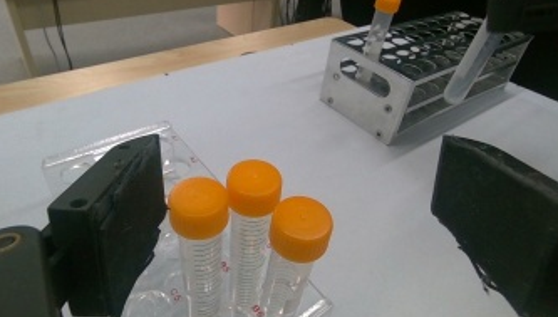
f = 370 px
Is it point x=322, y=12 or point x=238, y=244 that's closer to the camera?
point x=238, y=244
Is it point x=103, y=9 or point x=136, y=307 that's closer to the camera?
point x=136, y=307
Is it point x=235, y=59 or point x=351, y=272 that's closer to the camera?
point x=351, y=272
